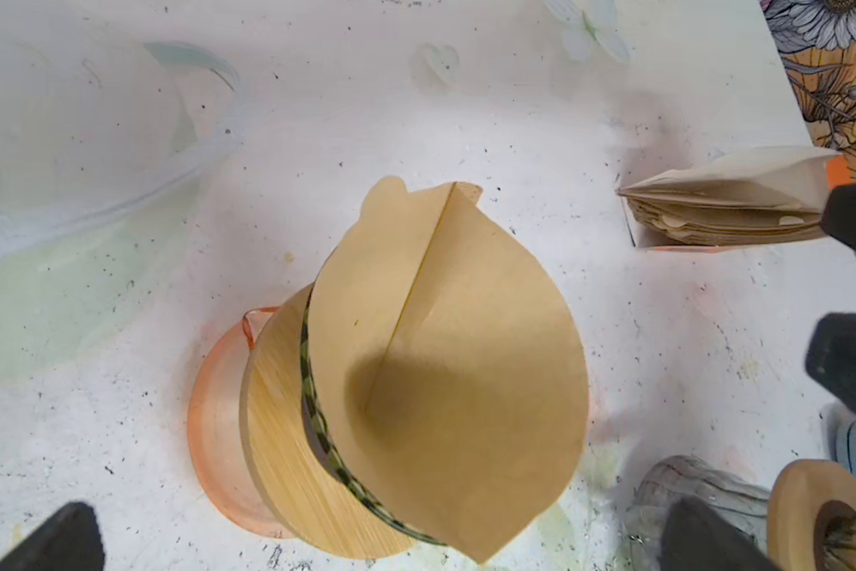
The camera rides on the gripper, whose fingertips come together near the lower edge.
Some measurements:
How far do I need to slide sideways to line up with the brown paper coffee filter at (x=448, y=374)?
Right by 0.024m.
What's the approach distance from the fingertips to the brown paper coffee filter at (x=448, y=374)?
Around 0.098m.
